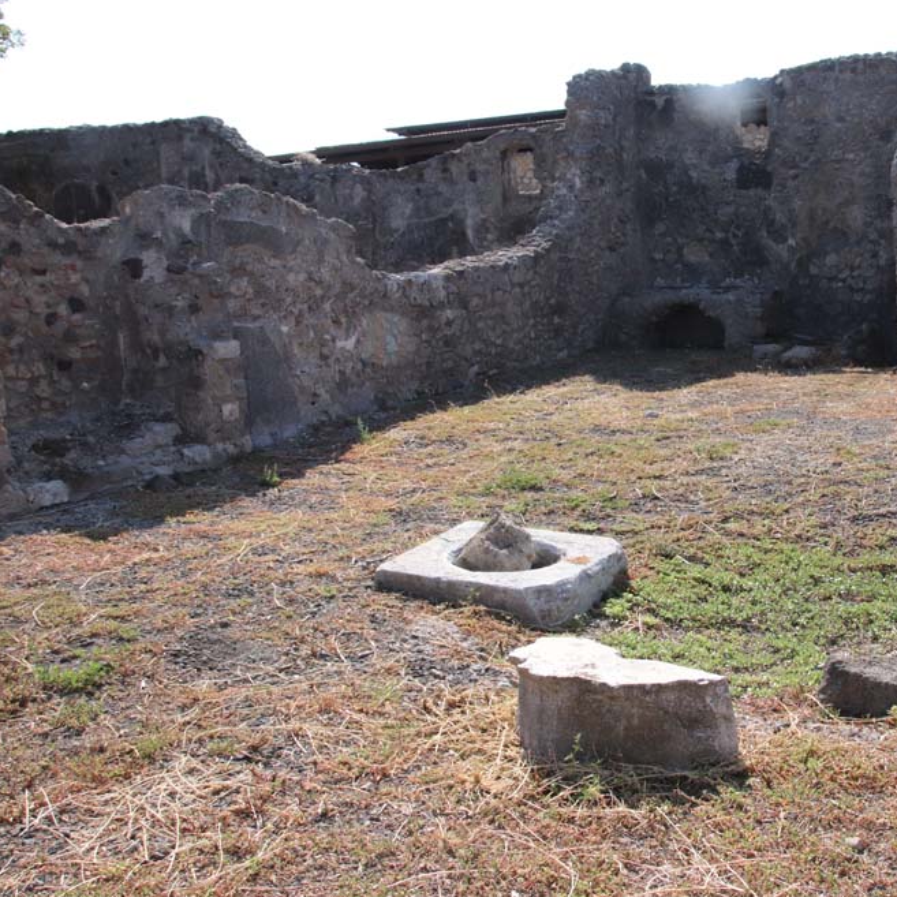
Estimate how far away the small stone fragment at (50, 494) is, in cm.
671.1
